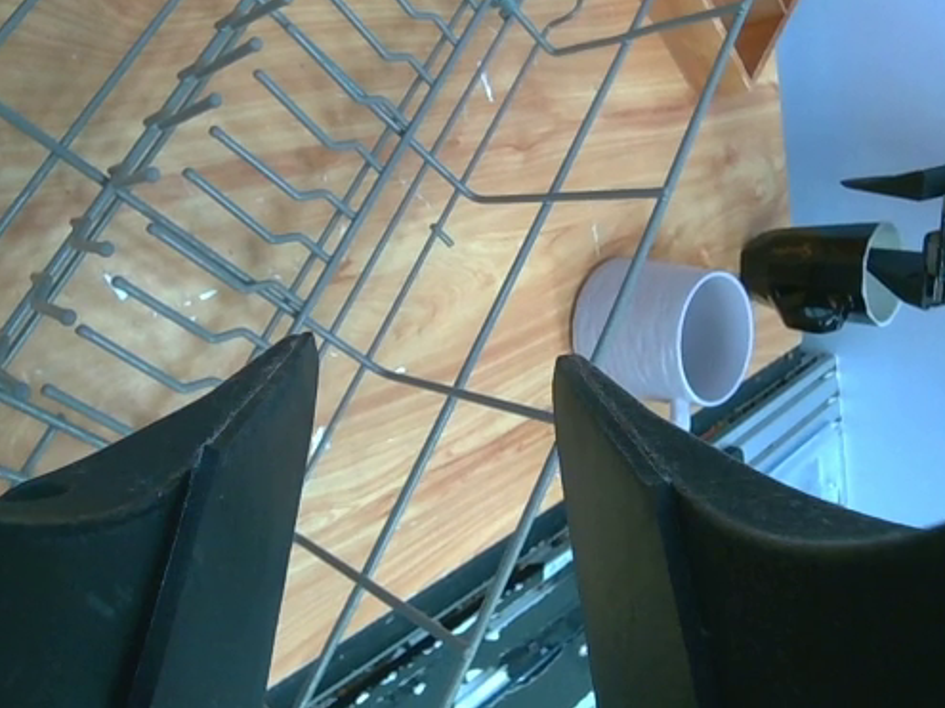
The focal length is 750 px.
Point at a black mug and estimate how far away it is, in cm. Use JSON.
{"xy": [808, 271], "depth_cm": 60.8}
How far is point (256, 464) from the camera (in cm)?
10.1
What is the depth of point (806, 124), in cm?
76.3
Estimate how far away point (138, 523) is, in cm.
6.2
